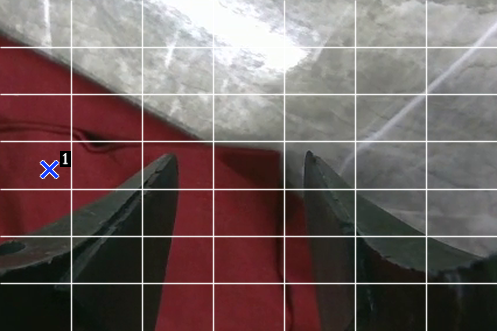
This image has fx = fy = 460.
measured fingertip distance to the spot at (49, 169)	11 centimetres
